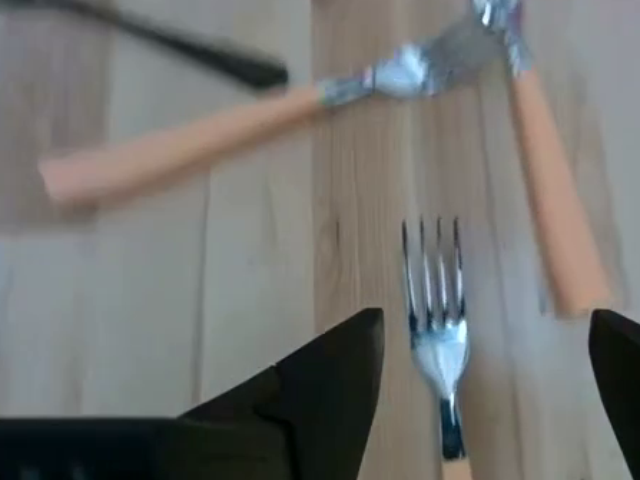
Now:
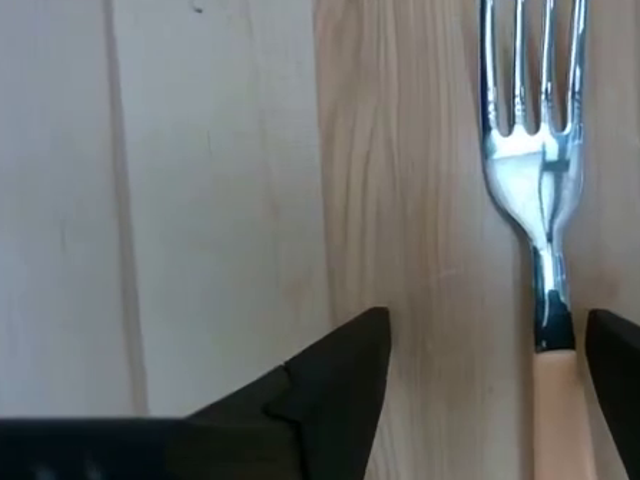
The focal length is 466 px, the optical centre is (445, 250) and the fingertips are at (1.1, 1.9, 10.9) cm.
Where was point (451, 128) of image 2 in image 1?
[394, 331]
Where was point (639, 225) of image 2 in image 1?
[508, 381]
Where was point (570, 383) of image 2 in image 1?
[465, 479]
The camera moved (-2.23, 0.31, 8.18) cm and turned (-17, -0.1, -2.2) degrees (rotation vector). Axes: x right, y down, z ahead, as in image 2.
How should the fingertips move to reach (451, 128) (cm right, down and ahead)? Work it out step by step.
In image 1: (394, 331)
Lens distortion: small
Without the rotation = (394, 331) rotated by (17, 0.1, 2.2) degrees = (395, 190)
Parallax in y = 190 - 128 = 62 px
Pixels from centre = 190 - 250 = -60 px
Depth = (focal length * move down - pixels from centre * move ahead) / parallax = (466 * 0.31 - (-60) * 8.18) / 62 = (144.46 - (-490.8)) / 62 = 635.26 / 62 = 10.2 cm
Right of the camera = (x - centre x) * depth / focal length = (451 - 445) * 10.2 / 466 = 0.1 cm
Down from the camera = (y - centre y) * depth / focal length = (128 - 250) * 10.2 / 466 = -2.7 cm
Offset = (right, down, depth) - fingertips = (0.1, -2.7, 10.2) - (1.1, 1.9, 10.9) = (-1.0, -4.6, -0.7) cm
Is that point where the fingertips would close? no
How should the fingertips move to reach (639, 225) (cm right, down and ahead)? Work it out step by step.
In image 1: (508, 381)
Lens distortion: small
Without the rotation = (508, 381) rotated by (17, 0.1, 2.2) degrees = (504, 242)
Parallax in x = 504 - 639 = -135 px
Pixels from centre = 504 - 445 = 59 px
Depth = (focal length * move right - pixels from centre * move ahead) / parallax = (466 * (-2.23) - 59 * 8.18) / (-135) = (-1039.18 - 482.62) / (-135) = -1521.8 / (-135) = 11.3 cm
Right of the camera = (x - centre x) * depth / focal length = (639 - 445) * 11.3 / 466 = 4.7 cm
Down from the camera = (y - centre y) * depth / focal length = (225 - 250) * 11.3 / 466 = -0.6 cm
Offset = (right, down, depth) - fingertips = (4.7, -0.6, 11.3) - (1.1, 1.9, 10.9) = (3.6, -2.5, 0.4) cm
Is that point where the fingertips would close? no
